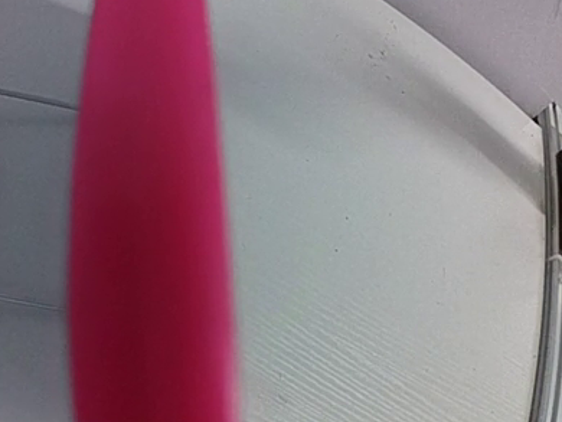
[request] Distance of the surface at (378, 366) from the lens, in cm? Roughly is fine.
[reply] 36 cm.
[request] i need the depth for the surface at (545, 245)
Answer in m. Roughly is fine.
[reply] 0.55 m.
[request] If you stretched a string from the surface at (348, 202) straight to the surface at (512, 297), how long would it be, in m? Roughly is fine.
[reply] 0.21 m.
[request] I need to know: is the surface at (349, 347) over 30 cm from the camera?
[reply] Yes.
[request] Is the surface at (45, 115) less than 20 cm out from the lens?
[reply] No.
